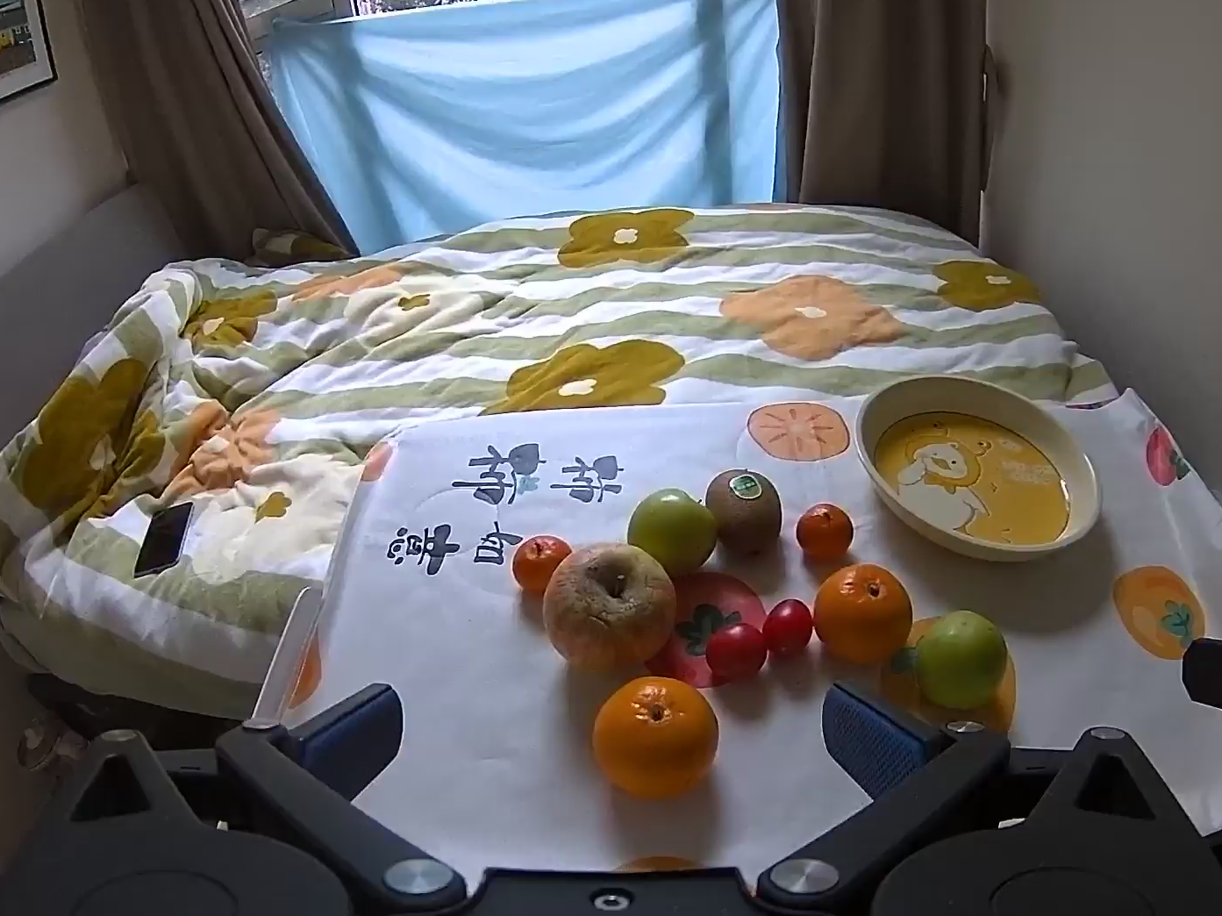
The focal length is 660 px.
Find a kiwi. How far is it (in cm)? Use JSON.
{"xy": [742, 499], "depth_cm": 40.3}
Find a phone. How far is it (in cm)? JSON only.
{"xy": [167, 531], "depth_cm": 78.4}
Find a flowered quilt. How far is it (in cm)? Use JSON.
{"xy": [245, 392], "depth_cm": 101.2}
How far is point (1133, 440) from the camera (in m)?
0.45
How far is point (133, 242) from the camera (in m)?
1.16
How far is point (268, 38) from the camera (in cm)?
114.2
